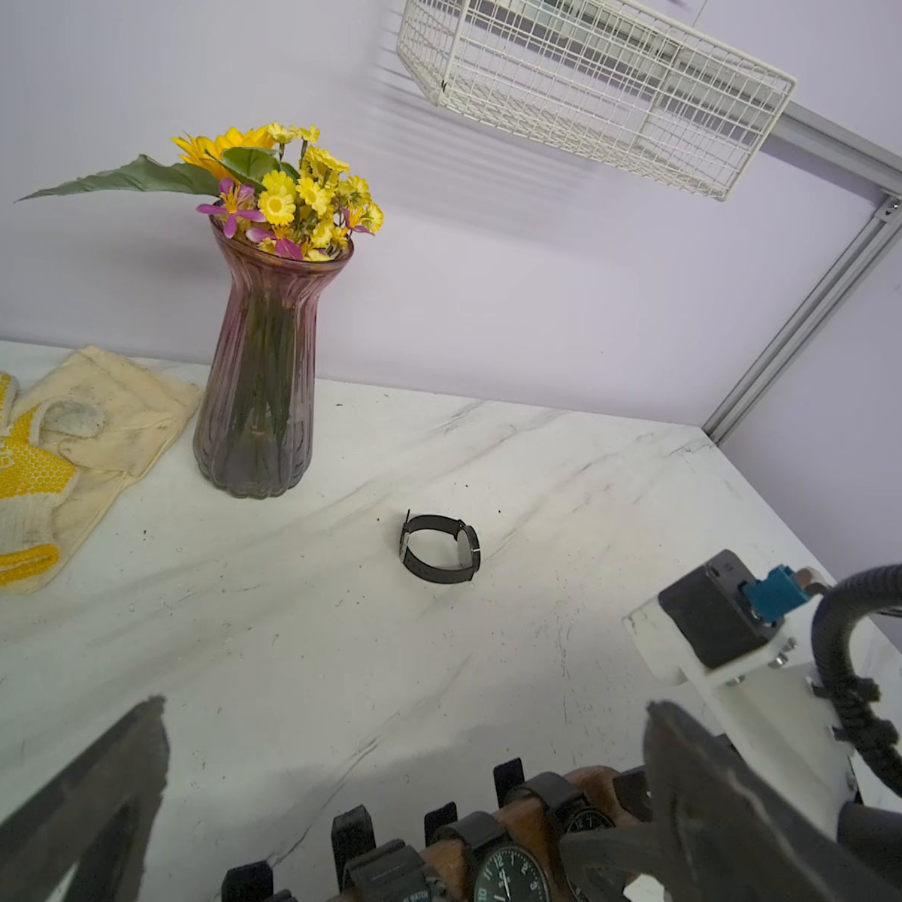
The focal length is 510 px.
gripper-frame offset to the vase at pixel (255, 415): 12.5 cm left, 7.6 cm down, 31.0 cm forward
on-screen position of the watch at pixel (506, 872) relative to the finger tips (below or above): below
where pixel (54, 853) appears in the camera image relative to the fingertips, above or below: below
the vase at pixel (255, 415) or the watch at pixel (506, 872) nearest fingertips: the watch
